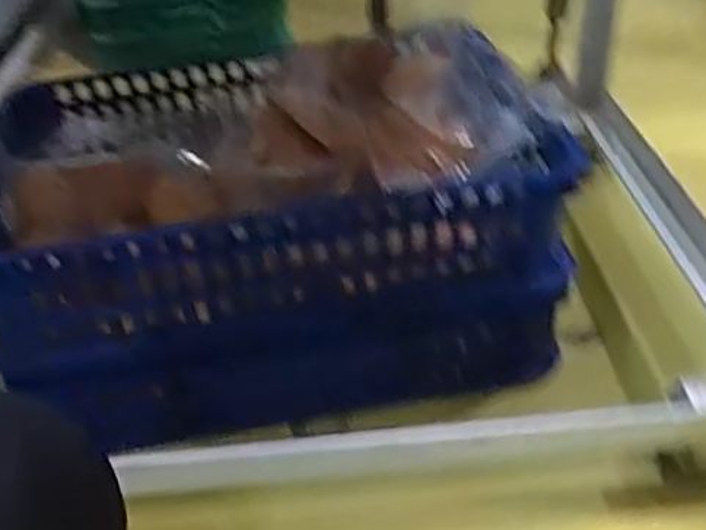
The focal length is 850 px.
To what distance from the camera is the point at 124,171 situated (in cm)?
94.2

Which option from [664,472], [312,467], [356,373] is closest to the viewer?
[312,467]

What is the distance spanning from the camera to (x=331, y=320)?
0.88 m

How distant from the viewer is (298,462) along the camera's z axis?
0.73 metres

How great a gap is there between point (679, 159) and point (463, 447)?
1101mm

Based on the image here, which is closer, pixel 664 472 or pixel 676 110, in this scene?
pixel 664 472

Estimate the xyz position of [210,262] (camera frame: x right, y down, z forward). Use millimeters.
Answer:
(-135, -3, 804)

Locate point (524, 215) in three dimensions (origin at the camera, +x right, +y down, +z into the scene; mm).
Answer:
(166, -48, 832)

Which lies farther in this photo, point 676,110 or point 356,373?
point 676,110

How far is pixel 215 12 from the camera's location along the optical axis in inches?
69.61

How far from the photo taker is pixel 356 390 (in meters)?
0.93

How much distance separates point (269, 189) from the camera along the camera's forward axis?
925 mm

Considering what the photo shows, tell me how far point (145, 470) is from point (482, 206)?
15.71 inches

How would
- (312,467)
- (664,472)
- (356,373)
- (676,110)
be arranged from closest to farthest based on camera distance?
(312,467), (664,472), (356,373), (676,110)

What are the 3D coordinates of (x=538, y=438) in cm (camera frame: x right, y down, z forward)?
(16.3, 15.2, 74.7)

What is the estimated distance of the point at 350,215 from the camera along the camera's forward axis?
837mm

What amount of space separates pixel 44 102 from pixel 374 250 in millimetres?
525

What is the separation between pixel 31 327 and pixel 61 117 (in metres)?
0.40

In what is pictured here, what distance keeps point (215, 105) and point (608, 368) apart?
0.59 meters

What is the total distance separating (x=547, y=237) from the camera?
0.84 meters

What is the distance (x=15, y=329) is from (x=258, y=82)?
44.7 centimetres

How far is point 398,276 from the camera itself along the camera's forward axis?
2.838 ft
